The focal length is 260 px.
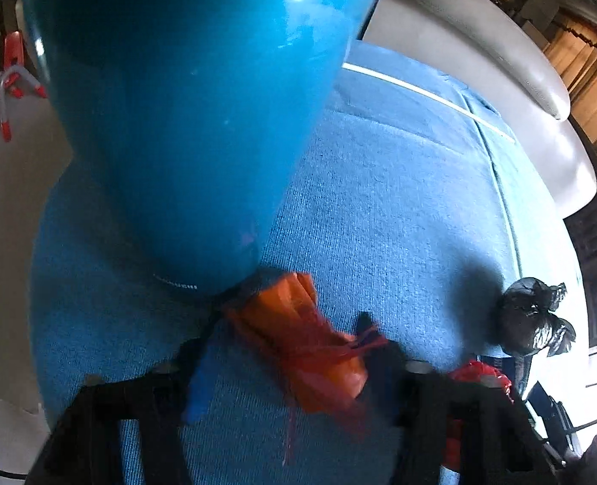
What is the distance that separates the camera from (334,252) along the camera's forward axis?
0.155m

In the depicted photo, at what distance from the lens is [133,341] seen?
0.329 feet

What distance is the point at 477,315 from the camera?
0.563 ft

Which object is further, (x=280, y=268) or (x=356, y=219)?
(x=356, y=219)

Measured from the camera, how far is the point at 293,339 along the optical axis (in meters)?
0.108

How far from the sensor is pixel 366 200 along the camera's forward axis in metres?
0.180

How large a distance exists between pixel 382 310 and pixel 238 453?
0.372 feet

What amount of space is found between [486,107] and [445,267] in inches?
20.62

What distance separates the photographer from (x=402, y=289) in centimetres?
15.9

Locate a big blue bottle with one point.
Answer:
(187, 128)

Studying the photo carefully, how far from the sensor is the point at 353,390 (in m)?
0.099

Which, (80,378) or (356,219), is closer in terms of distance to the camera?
(80,378)

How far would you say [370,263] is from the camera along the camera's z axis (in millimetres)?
159

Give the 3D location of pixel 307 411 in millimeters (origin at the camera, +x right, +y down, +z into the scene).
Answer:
(5, 79, 104)

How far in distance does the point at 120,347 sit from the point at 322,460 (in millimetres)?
118

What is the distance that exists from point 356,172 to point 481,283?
14.6cm

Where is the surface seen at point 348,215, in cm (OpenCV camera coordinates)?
(3.3, -1.8, 17.0)

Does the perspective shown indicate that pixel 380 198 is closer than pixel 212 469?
No
